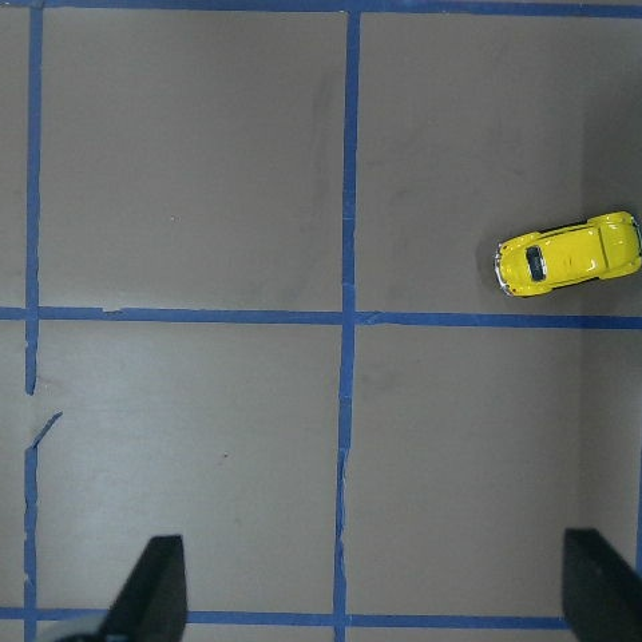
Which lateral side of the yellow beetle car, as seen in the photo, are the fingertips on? left
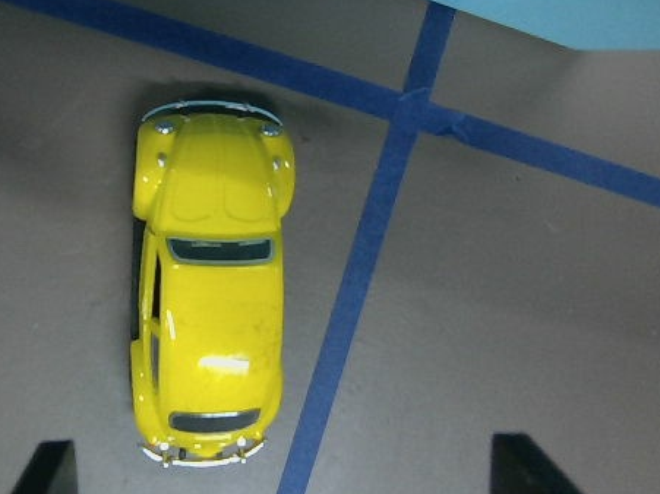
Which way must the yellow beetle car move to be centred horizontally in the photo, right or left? right
